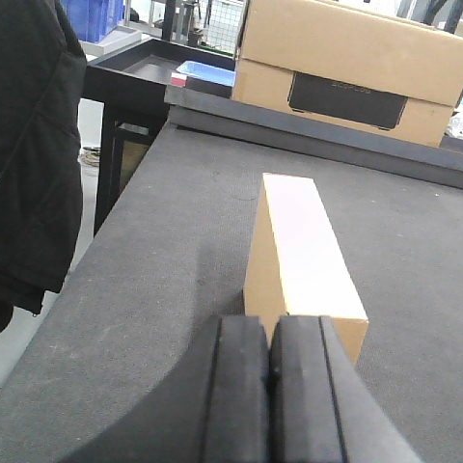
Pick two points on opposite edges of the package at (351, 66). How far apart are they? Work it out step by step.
Real size: about 47.4 cm
Opposite edges: (241, 40), (461, 93)
Size in the image = sqrt((461 - 241)^2 + (93 - 40)^2) = 226 px
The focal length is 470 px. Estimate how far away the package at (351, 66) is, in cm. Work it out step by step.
Depth = focal length * real size / size in the image = 470 * 47.4 / 226 = 98.6 cm
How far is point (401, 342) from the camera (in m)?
0.534
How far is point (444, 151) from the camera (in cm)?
102.5
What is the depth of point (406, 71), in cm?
98.4
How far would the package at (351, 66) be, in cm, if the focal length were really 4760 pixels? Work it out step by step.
Depth = focal length * real size / size in the image = 4760 * 47.4 / 226 = 998.3 cm
